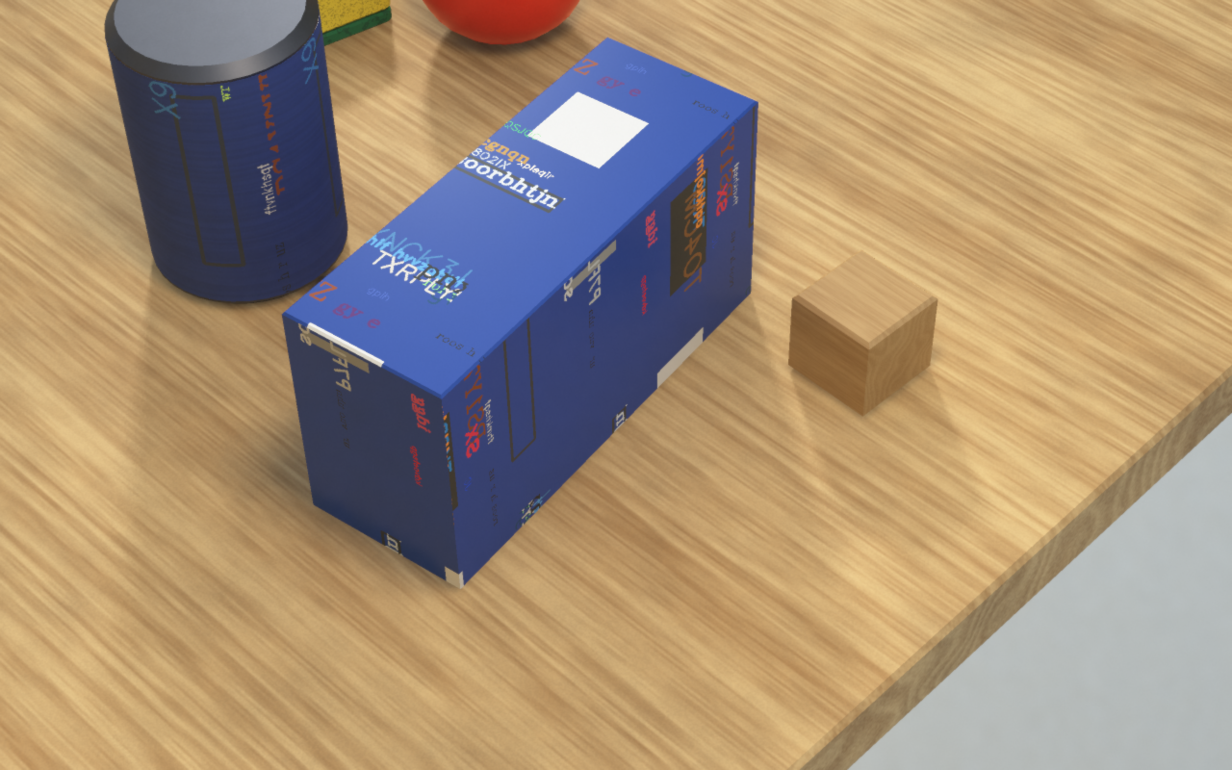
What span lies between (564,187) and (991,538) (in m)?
0.184

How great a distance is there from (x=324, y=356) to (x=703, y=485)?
0.476 ft

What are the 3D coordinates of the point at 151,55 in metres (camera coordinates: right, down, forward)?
(-0.156, -0.111, 0.763)

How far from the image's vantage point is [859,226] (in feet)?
2.828

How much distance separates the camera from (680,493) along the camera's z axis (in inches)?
30.26

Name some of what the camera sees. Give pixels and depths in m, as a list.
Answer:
- box [525,307]: 0.701 m

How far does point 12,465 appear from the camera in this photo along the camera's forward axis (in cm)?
78.2

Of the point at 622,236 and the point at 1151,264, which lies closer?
the point at 622,236

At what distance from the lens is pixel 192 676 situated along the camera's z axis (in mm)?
717

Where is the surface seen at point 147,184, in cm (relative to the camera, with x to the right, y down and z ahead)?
(-16.7, -7.2, 80.6)

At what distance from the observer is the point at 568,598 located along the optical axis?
29.03 inches

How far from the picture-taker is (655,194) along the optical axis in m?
0.738

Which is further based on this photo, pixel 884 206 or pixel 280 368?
pixel 884 206

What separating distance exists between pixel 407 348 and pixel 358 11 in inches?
11.61

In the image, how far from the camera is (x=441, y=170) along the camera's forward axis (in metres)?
0.888

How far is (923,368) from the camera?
2.640 ft

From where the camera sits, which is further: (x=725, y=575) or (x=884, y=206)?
(x=884, y=206)

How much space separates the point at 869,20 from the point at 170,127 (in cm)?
32.1
